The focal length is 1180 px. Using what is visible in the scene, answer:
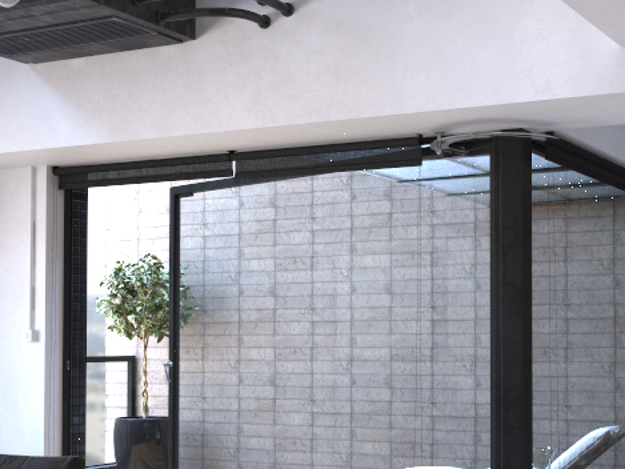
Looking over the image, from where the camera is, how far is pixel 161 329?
30.6 ft

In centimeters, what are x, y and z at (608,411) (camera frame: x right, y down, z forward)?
(156, 93, 608)

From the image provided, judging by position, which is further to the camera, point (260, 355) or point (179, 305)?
point (179, 305)

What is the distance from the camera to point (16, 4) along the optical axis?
491 cm

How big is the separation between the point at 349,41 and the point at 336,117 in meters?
0.32

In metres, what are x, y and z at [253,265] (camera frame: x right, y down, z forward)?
(-0.31, 0.17, 6.37)

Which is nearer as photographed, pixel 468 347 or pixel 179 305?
pixel 468 347

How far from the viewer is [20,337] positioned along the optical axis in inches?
248

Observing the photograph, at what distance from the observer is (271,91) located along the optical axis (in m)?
5.11

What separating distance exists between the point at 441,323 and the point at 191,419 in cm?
197

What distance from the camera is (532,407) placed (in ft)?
16.5

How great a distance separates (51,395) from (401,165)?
90.1 inches

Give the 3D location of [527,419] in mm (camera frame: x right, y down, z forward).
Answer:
(916, 789, 4964)

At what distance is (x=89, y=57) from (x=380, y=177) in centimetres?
146

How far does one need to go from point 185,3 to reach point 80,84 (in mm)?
719

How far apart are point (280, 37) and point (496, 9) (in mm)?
991

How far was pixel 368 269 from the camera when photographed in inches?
225

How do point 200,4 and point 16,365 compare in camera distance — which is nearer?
point 200,4

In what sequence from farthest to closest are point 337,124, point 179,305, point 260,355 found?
point 179,305 → point 260,355 → point 337,124

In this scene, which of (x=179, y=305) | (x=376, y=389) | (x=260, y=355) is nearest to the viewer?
(x=376, y=389)

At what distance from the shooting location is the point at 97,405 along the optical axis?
9618 millimetres

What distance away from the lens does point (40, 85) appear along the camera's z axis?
5807 mm

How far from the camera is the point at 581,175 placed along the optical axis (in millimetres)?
5832
